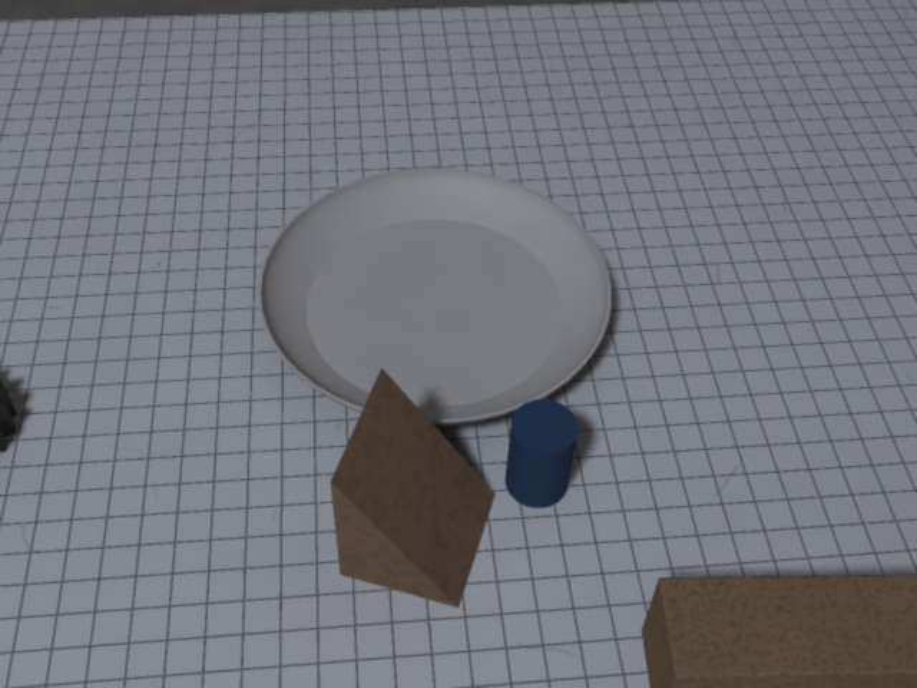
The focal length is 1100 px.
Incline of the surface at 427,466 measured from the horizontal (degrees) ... 53
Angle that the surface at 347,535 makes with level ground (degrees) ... 90
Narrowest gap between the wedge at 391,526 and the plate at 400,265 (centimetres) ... 0.7
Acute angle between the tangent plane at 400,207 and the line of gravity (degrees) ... 60
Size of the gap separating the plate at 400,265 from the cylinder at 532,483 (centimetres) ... 0.8
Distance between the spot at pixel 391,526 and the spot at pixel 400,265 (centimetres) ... 13.7
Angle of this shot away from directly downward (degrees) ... 41
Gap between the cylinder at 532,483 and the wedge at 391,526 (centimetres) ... 0.4
